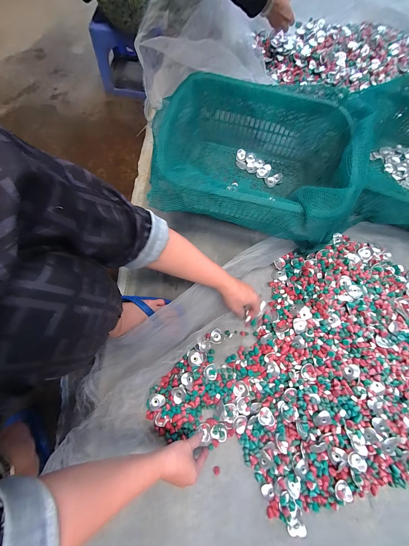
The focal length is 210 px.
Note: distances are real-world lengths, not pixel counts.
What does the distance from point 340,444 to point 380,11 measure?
66.58 inches

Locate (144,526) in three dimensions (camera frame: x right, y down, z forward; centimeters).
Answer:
(-12.3, 52.0, 43.3)

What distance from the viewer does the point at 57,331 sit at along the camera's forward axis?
0.165 metres

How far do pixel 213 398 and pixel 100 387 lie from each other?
265 millimetres

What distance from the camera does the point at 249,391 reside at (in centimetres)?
50.1

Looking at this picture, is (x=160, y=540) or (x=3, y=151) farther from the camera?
(x=160, y=540)

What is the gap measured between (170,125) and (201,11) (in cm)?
41.7

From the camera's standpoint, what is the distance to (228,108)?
0.594 m

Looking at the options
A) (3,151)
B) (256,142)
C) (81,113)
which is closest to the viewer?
(3,151)

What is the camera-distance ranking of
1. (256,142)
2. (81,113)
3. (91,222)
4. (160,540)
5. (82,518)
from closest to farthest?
(91,222)
(82,518)
(160,540)
(256,142)
(81,113)

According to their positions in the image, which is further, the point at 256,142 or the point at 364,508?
the point at 256,142

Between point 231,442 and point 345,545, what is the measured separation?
0.971 feet

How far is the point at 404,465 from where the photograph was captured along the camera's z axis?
1.552 feet

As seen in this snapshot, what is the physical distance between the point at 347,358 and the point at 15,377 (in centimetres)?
57.9

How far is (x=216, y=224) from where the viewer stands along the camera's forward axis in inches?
24.24

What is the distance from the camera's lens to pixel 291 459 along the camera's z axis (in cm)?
46.2

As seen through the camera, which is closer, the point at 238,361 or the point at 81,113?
the point at 238,361

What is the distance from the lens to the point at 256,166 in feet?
2.177

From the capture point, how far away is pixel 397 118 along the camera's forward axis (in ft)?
2.235

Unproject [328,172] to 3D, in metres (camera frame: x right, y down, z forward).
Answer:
(0.354, -0.288, 0.602)

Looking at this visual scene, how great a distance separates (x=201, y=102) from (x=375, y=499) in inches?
41.53

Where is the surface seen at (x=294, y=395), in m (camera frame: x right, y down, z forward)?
(0.204, 0.277, 0.477)

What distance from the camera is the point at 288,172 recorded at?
68.1cm
